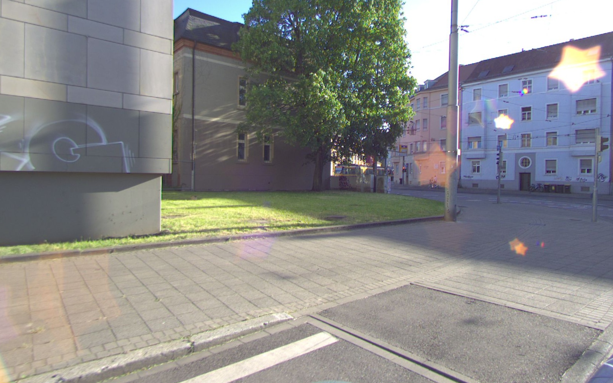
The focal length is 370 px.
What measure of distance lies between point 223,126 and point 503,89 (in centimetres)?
4100

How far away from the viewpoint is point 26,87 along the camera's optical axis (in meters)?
6.87

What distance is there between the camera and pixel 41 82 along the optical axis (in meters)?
6.99

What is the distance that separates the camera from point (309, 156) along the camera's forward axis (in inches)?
1186

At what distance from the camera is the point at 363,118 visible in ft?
87.1

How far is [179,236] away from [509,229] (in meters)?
8.88

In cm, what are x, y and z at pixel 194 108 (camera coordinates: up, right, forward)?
(549, -763, 2557)

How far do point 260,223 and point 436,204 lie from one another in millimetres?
10991

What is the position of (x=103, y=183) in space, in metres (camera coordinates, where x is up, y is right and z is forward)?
(0.17, -4.21, 7.86)

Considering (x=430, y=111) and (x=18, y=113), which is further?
(x=430, y=111)

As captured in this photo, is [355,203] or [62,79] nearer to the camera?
[62,79]

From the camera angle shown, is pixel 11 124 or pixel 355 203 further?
pixel 355 203

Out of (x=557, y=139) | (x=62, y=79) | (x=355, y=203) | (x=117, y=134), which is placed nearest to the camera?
(x=62, y=79)

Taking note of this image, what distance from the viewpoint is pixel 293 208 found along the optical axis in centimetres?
1385

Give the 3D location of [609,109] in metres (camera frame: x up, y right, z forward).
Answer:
(8.90, 34.11, 40.76)

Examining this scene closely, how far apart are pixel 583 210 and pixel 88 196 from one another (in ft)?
66.2

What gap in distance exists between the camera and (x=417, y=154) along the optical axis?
198 feet

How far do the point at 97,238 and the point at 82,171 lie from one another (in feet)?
4.37

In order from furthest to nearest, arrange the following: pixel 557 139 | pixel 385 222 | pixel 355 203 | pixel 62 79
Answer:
1. pixel 557 139
2. pixel 355 203
3. pixel 385 222
4. pixel 62 79

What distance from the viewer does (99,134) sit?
7617mm

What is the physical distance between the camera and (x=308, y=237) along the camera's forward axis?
28.5 ft

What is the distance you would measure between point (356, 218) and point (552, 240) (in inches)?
207

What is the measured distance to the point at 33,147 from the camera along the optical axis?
6.99m
